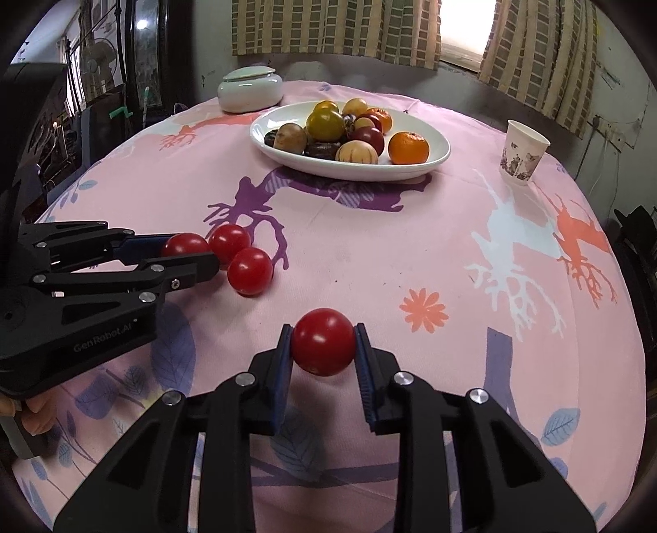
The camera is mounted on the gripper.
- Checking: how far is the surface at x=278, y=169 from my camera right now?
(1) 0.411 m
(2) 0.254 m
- 2
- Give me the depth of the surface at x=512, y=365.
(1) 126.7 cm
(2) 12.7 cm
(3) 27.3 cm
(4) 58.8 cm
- 2
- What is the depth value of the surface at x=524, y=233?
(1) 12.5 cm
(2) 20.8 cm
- 2
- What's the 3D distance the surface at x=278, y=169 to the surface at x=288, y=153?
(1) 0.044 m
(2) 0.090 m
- 1
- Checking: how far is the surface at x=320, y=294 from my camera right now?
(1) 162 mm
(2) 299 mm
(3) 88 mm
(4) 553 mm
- 1
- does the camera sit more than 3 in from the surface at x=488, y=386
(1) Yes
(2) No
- 1
